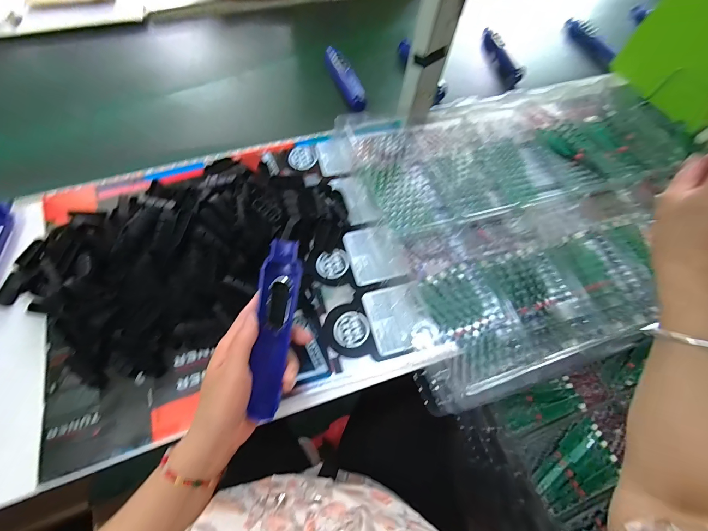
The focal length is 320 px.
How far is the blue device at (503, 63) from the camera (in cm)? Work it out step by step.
Opposite edges: (484, 28), (515, 87)
Physical size ≈ 14.3 cm
Size in the image = √((515 - 484)² + (87 - 28)²) = 67 px
Depth = focal length · physical size / size in the image = 320 · 14.3 / 67 = 68.3 cm
